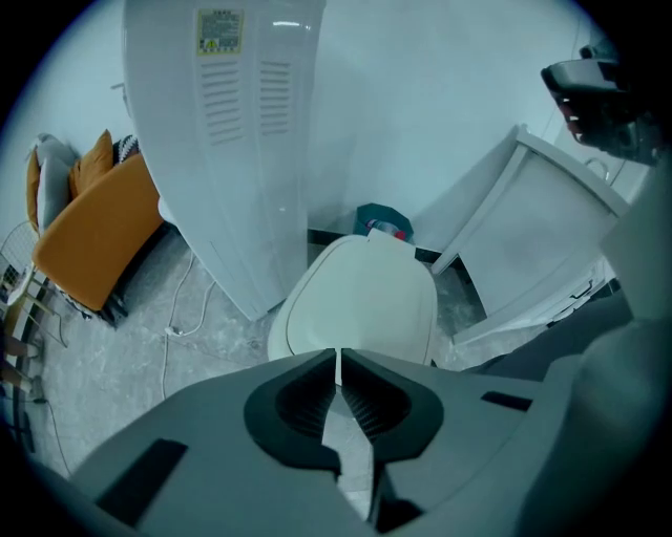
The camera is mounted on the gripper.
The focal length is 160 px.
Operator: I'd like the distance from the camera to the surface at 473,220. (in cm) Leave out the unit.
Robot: 58.4
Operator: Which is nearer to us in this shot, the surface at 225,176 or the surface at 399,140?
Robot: surface at 225,176
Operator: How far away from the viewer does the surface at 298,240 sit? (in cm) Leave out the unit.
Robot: 45.1
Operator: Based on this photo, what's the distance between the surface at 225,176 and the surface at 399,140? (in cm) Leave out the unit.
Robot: 53.8
